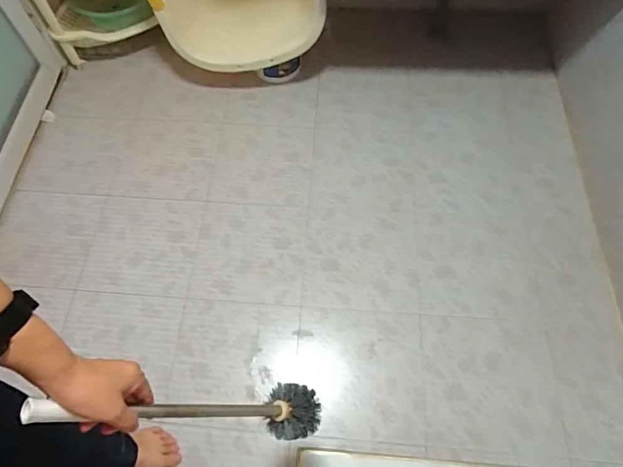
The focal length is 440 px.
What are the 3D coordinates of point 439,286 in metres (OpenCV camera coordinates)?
(0.325, 0.134, 1.129)

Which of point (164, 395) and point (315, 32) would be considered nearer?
point (164, 395)

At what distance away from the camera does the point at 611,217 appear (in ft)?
3.604

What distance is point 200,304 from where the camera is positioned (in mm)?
1098

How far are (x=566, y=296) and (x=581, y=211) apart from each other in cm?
23.7

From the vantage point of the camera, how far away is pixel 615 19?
45.79 inches

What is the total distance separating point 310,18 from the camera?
4.058 ft

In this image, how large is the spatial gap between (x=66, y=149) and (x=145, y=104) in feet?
0.918

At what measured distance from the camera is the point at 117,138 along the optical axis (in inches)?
51.74

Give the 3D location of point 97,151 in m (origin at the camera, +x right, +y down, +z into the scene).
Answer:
(-0.656, -0.249, 1.308)

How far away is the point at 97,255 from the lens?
1160 mm

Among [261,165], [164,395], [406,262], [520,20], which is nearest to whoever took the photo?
[164,395]

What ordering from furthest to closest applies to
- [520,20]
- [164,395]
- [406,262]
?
[520,20] > [406,262] > [164,395]

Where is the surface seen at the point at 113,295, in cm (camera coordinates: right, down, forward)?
(-51.4, 16.1, 111.2)

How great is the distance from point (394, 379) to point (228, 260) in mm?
507

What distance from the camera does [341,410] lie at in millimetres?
998

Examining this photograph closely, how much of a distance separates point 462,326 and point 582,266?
0.347 meters

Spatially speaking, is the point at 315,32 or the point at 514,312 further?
the point at 315,32

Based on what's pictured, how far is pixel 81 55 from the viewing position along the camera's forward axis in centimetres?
143.1

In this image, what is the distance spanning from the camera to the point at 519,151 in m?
1.424

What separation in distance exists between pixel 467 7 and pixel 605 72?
0.526 metres

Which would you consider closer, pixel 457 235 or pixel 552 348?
pixel 552 348

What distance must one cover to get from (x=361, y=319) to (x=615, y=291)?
0.614m
